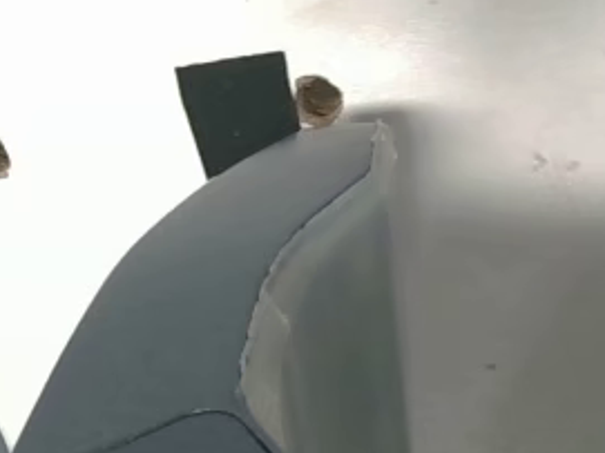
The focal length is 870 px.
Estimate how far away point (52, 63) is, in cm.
15.4
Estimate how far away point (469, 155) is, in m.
0.155
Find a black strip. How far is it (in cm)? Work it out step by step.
Position in the image: (235, 112)
Endpoints: (191, 123), (293, 102)
Size in the image = √((293 − 191)² + (123 − 102)²) = 104 px
True size ≈ 1.9 cm
Depth = focal length × true size ÷ size in the image = 870 × 1.9 ÷ 104 = 15.9 cm
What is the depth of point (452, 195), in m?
0.158
